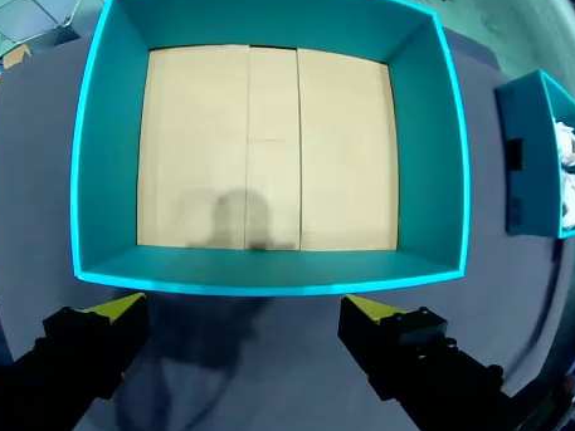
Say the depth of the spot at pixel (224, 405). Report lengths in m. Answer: 0.344 m
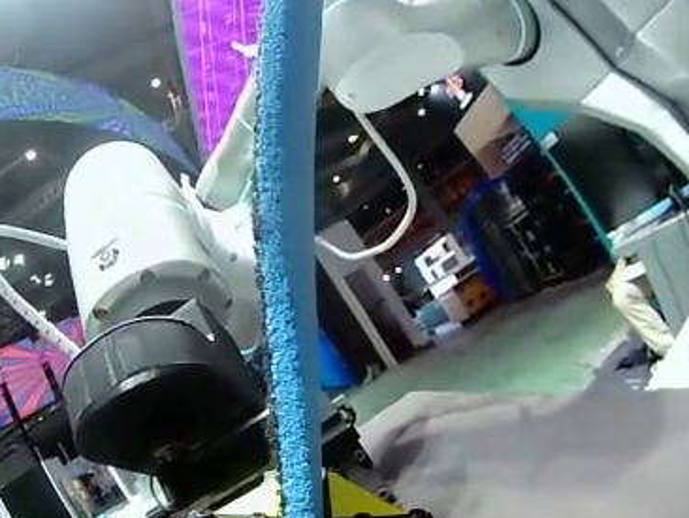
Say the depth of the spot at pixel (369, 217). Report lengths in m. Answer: 7.185 m
